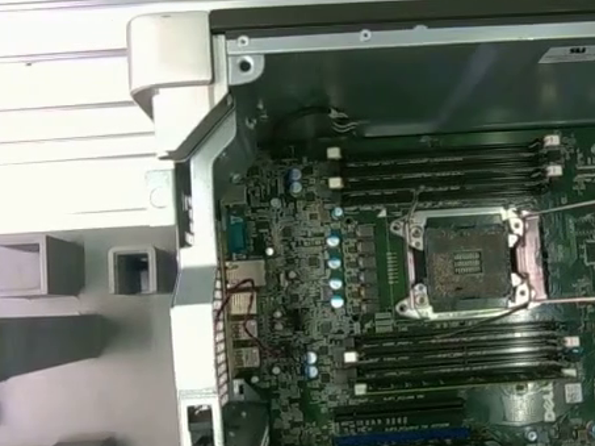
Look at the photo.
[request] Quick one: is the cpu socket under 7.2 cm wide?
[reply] No.
